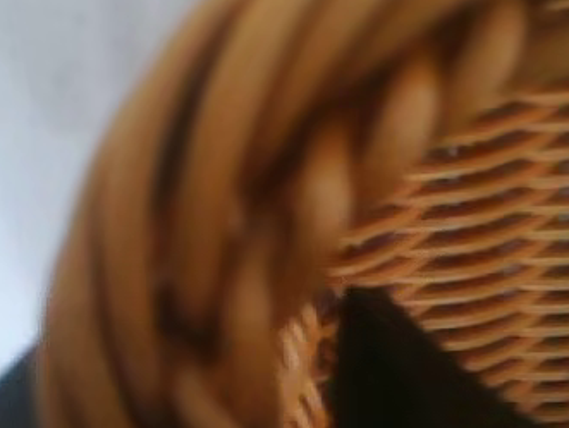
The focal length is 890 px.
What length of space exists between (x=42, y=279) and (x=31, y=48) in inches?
1.74

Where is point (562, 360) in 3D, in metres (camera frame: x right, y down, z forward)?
(0.057, 0.030, 0.190)

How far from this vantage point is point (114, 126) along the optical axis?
152 mm

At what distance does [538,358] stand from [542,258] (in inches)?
0.92

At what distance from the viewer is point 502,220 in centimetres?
17.1

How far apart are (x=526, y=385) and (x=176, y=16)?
0.106 metres

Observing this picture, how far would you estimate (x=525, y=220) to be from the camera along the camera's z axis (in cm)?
17.2

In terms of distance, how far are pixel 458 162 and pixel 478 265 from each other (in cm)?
2.3

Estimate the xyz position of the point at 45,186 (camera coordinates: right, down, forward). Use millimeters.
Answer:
(-42, -5, 155)

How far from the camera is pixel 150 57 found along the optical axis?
14.8cm

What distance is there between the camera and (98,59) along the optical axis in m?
0.147

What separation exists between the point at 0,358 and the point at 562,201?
0.111 m

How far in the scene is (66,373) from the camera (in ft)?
0.310

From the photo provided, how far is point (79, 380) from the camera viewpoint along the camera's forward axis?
0.314 feet

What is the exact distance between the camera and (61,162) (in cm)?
15.3

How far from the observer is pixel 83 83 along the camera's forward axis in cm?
14.8

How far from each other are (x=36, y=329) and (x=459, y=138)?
0.282 ft

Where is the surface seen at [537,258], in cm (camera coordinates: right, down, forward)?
(4.9, 0.9, 17.7)
